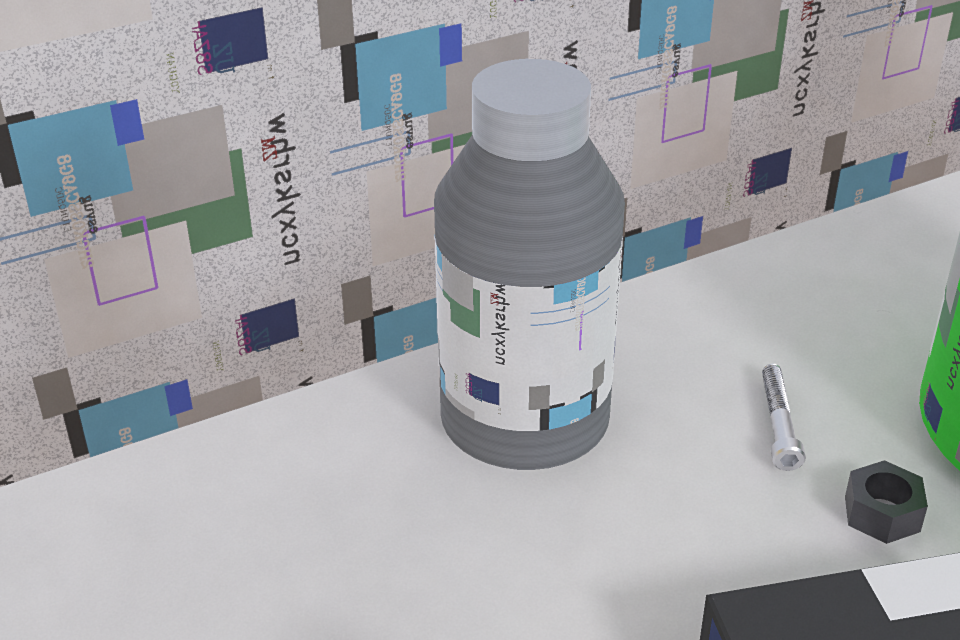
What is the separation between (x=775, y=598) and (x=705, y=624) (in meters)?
0.018

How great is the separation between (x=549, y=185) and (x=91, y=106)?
388mm

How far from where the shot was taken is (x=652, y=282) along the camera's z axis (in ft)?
1.501

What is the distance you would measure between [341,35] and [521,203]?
1.287 feet

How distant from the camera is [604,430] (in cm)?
39.6

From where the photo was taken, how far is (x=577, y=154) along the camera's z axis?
0.341 metres

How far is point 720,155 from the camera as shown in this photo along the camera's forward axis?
887 millimetres

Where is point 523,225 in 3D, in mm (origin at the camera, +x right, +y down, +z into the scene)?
(11, -24, 339)

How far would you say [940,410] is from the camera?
379 mm

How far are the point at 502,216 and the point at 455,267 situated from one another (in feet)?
0.073

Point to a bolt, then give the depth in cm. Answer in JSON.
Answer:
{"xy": [781, 421], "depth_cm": 39.0}

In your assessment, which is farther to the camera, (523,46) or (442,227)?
(523,46)

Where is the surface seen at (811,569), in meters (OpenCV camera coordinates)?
(0.087, 0.066, 0.355)

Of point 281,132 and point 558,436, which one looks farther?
point 281,132

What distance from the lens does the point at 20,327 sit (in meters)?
0.706

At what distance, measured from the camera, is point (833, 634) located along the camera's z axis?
0.304m

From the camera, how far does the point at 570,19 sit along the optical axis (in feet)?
2.519

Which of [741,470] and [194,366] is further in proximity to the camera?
[194,366]

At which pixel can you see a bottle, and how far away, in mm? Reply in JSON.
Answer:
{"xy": [528, 272], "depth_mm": 343}
